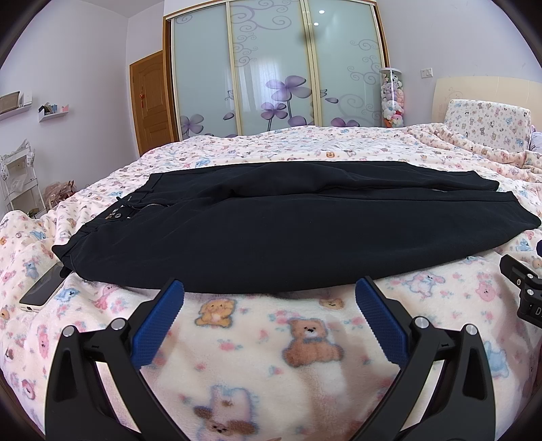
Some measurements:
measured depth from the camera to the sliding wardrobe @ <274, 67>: 181.5 cm
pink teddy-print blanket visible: Y
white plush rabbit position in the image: not in the image
